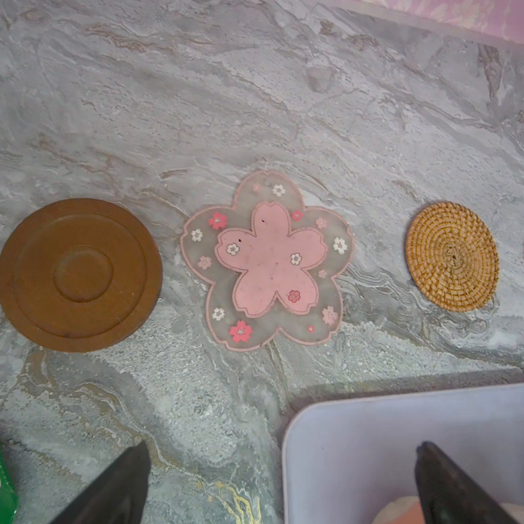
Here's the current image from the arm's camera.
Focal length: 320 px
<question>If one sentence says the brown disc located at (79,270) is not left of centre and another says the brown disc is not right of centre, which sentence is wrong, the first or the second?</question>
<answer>the first</answer>
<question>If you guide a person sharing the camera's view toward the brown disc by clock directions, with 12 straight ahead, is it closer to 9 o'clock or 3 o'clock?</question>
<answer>9 o'clock</answer>
